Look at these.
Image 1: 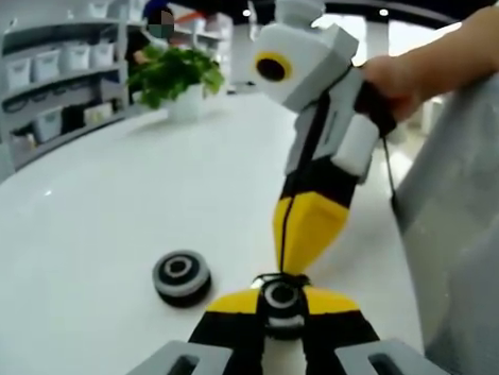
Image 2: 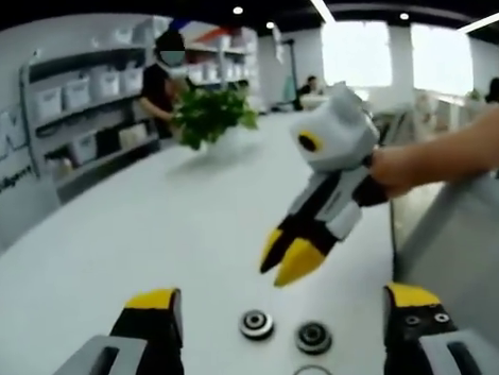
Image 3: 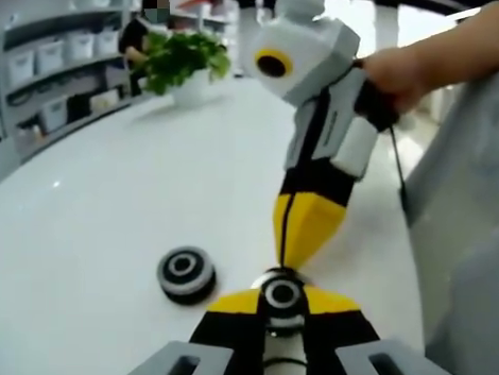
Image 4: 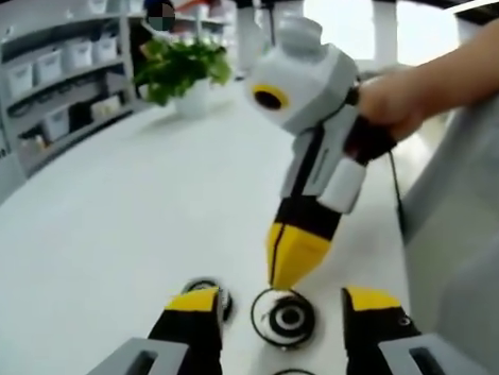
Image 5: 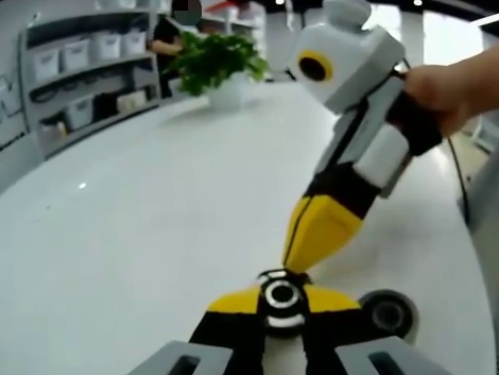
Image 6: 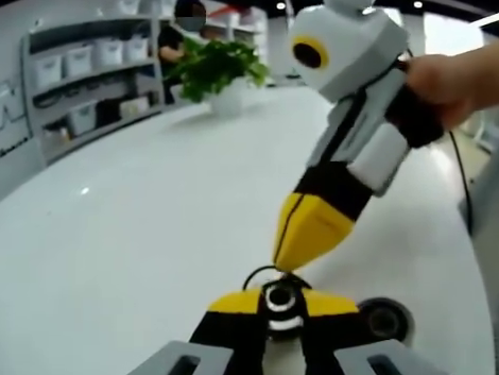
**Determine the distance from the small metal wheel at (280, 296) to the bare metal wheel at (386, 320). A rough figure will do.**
~6 centimeters

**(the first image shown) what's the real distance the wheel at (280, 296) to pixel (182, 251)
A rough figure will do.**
~8 centimeters

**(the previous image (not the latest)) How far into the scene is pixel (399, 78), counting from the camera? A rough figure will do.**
~10 centimeters

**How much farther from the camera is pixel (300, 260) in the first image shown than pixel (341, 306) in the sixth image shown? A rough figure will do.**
4 centimeters

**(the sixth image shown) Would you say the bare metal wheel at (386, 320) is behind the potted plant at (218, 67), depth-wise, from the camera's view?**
no

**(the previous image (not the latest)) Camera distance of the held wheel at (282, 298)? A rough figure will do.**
~12 centimeters

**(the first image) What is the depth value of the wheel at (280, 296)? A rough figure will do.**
~12 centimeters

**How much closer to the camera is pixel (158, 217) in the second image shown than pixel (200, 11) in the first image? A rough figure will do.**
273 centimeters

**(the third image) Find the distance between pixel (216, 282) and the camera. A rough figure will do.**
~15 centimeters

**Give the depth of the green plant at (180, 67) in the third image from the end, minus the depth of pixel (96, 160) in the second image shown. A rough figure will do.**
-114 centimeters

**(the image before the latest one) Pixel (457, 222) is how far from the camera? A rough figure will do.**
~16 centimeters

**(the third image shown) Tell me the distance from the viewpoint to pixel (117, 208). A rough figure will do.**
~25 centimeters

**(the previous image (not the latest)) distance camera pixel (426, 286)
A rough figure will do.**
~11 centimeters

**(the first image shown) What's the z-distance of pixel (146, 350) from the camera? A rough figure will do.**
~10 centimeters

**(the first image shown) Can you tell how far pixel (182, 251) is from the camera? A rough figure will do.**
~16 centimeters

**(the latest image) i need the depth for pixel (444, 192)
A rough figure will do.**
~20 centimeters

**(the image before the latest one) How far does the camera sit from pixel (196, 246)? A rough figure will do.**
~19 centimeters

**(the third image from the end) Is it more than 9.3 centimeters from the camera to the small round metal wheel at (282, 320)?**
yes

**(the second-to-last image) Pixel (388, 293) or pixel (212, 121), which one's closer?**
pixel (388, 293)

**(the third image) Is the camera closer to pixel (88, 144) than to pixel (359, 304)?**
no

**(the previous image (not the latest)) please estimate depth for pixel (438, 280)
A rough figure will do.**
~11 centimeters

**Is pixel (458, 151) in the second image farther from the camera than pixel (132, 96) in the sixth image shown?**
no

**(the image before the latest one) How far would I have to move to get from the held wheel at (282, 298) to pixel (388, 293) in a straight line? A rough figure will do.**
~6 centimeters

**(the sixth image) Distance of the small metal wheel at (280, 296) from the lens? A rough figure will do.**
~12 centimeters

